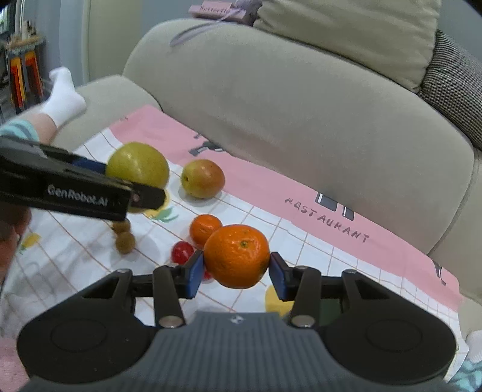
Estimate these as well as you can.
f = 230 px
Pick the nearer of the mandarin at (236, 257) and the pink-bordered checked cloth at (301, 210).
Closer: the mandarin
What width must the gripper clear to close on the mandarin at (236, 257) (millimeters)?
Best guess: 40 mm.
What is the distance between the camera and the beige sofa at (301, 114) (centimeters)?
Approximately 40.9 cm.
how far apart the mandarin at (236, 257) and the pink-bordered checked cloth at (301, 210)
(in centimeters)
About 27.5 cm.
